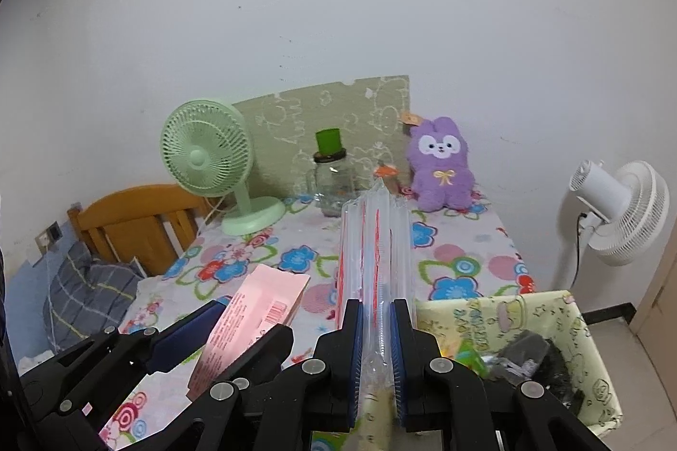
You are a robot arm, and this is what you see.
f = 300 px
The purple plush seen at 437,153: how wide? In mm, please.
Probably around 120 millimetres.
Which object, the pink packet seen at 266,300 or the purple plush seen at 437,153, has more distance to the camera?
The purple plush is more distant.
